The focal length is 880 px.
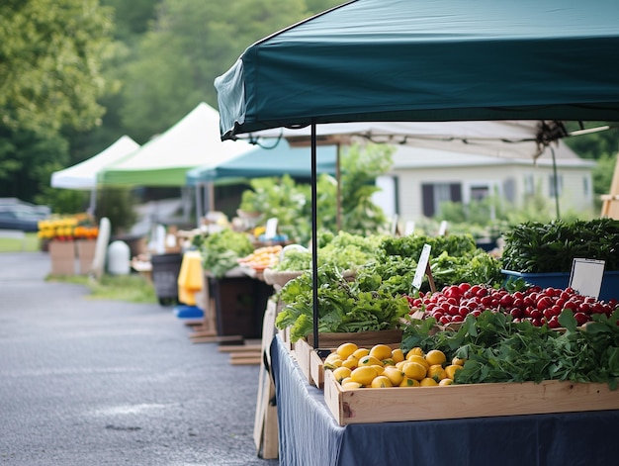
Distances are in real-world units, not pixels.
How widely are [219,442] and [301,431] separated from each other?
2.22 m

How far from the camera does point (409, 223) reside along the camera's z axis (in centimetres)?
937

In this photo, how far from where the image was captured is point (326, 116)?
3637 mm

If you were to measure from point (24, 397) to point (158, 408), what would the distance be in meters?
1.43

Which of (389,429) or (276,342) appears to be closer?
(389,429)

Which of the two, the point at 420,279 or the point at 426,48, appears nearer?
the point at 426,48

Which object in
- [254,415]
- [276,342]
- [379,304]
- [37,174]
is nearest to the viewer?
[379,304]

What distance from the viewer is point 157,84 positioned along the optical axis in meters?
53.6

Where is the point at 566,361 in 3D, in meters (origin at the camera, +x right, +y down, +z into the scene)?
(1.03, 0.52, 3.55)

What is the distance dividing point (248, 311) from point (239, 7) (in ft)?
150

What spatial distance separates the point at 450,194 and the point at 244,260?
19415 mm

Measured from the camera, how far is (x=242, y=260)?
993 cm

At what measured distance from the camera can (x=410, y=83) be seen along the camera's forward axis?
330 centimetres

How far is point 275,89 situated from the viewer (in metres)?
3.41

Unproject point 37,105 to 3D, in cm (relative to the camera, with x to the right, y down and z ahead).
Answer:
(-812, -380, 2630)

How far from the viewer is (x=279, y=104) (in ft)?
11.2

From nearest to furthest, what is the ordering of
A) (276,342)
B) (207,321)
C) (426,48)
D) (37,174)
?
(426,48) → (276,342) → (207,321) → (37,174)

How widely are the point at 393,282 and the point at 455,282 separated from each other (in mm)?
711

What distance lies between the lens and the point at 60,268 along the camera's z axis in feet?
71.6

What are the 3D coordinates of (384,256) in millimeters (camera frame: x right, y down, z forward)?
(581, 185, 6867)

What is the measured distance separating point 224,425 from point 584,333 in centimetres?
369

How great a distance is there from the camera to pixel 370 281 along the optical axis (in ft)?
18.1

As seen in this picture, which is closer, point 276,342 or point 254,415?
point 276,342
